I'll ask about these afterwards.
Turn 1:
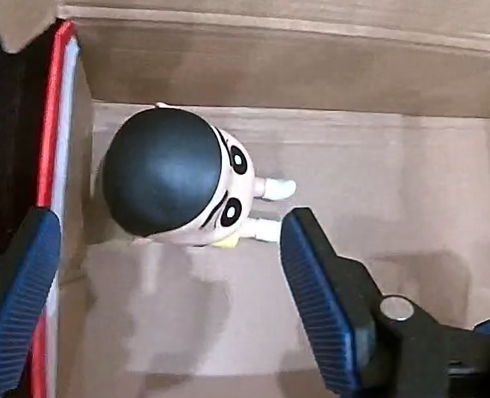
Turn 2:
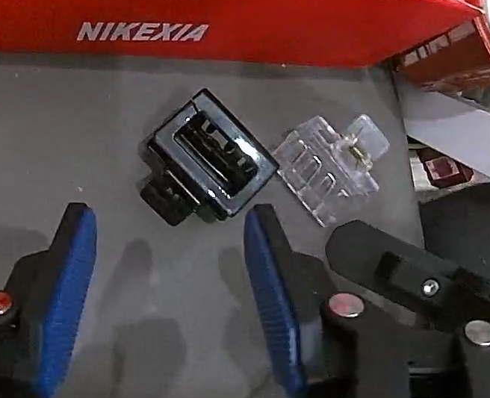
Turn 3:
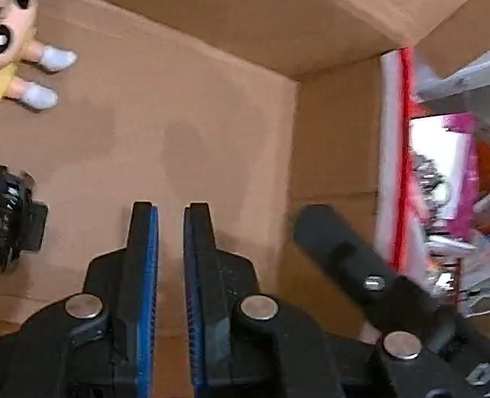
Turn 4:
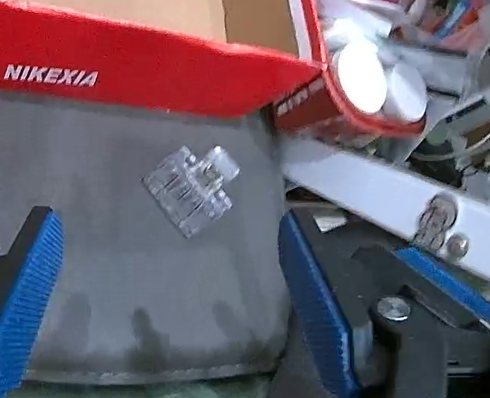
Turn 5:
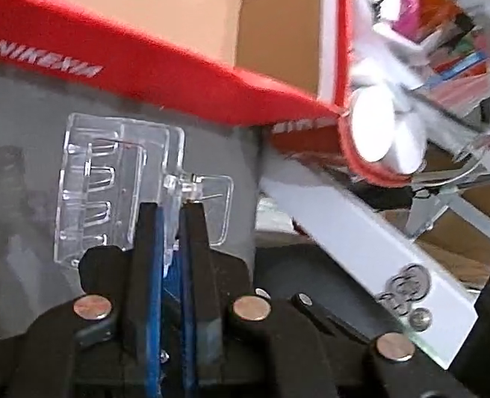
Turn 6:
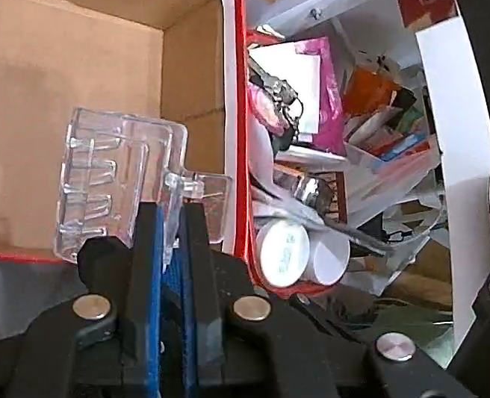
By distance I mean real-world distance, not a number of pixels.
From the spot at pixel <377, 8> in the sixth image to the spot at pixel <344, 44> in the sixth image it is 6.3 centimeters.
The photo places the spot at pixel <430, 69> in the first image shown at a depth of 22.4 centimeters.
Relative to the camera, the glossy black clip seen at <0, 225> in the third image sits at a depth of 19.4 centimeters.
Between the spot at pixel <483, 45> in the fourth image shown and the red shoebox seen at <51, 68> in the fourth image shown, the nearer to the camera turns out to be the red shoebox seen at <51, 68> in the fourth image shown.
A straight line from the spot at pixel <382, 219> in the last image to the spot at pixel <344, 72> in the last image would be 50.1 centimeters long.
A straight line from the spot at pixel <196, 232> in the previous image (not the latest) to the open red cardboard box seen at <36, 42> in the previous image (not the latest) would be 14.0 centimeters long.
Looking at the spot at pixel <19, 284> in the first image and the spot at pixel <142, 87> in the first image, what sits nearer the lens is the spot at pixel <19, 284> in the first image.
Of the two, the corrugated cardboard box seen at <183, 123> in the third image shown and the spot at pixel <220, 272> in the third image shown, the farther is the corrugated cardboard box seen at <183, 123> in the third image shown.
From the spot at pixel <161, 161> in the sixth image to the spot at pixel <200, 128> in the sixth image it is 20.3 centimeters.
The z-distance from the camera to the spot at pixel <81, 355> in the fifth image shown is 7.3 centimeters.
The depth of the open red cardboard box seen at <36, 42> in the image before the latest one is 18.7 centimeters.
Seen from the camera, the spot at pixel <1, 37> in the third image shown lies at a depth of 16.8 centimeters.
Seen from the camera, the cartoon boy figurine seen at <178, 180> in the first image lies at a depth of 18.7 centimeters.
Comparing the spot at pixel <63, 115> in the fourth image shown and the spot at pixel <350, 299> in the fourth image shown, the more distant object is the spot at pixel <63, 115> in the fourth image shown.
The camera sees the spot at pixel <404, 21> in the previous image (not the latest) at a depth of 36.5 centimeters.
